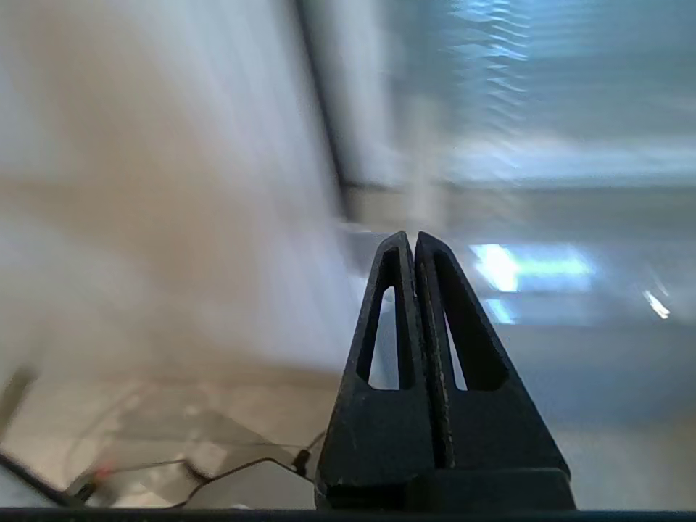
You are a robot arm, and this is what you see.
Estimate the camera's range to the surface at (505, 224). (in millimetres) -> Close to 505 millimetres.
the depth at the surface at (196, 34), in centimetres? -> Looks like 44.8 centimetres.
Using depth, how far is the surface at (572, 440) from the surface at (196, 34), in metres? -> I get 1.104 metres.
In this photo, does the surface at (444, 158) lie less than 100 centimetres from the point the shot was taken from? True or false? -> true
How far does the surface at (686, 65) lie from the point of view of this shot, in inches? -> Looks like 16.8 inches.
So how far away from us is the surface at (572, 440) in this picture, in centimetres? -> Maybe 106.3 centimetres.
